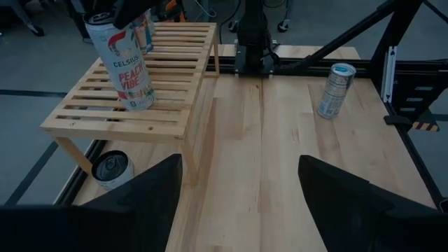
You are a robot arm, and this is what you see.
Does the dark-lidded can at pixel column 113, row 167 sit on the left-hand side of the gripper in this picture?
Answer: Yep
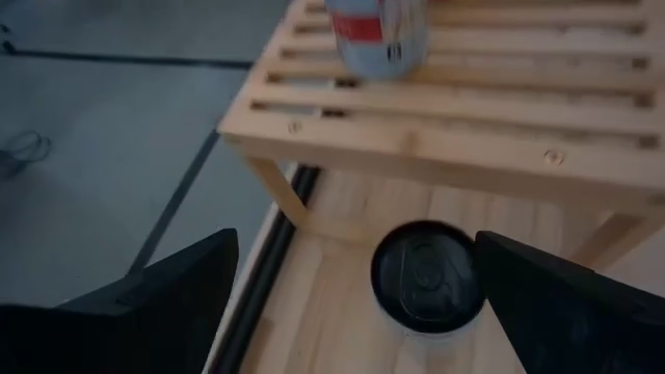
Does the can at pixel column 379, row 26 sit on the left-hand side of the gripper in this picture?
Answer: Nope
